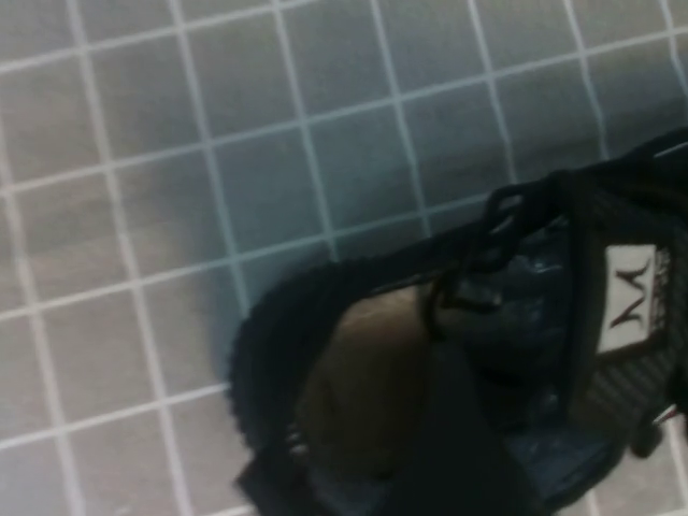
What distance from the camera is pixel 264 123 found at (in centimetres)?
25.5

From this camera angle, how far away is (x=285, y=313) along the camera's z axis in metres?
0.249

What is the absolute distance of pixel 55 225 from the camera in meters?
0.248

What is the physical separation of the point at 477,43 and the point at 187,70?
0.381ft

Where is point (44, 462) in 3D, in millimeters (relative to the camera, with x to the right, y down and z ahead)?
(-108, 74, 244)

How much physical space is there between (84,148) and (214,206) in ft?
0.177

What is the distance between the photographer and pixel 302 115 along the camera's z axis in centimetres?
25.7

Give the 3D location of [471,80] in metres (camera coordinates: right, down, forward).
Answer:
(0.055, -0.075, 0.262)

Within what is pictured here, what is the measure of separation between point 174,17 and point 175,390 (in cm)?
14.5

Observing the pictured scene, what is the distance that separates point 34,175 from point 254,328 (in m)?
0.102

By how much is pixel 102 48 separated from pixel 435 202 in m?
0.143

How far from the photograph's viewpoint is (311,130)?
256 mm

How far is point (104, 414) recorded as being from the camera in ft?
0.807

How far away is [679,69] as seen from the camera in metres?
0.267

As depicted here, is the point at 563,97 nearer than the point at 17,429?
No

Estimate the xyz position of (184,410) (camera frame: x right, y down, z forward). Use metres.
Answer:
(-0.057, 0.055, 0.248)

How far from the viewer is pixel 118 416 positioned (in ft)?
0.808

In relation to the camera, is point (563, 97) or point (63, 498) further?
point (563, 97)

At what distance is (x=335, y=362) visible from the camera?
0.763 ft

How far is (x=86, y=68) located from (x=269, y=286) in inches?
4.33
